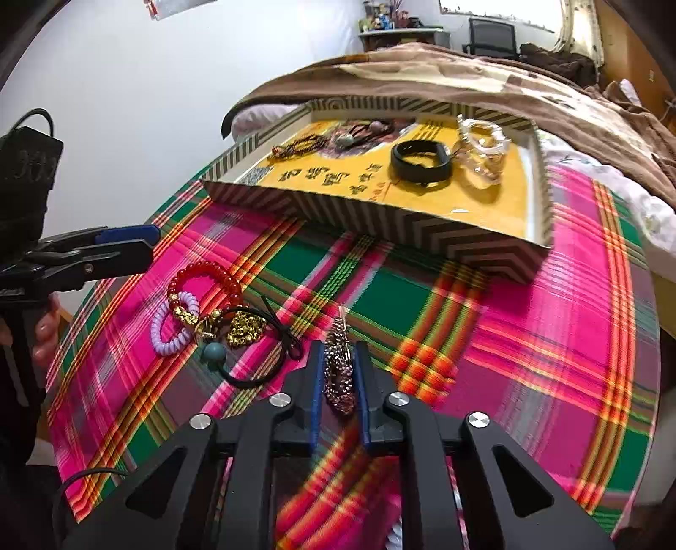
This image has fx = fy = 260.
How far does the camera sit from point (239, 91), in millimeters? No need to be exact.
1143 mm
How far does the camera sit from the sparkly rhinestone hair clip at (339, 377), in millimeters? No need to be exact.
113 mm
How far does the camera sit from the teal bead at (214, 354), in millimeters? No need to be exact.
140 mm
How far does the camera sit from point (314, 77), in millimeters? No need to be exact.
627 mm
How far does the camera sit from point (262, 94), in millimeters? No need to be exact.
605 mm
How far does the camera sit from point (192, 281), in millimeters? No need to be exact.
200 mm
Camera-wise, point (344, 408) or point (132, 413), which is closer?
point (344, 408)
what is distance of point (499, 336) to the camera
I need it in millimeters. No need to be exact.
117 mm
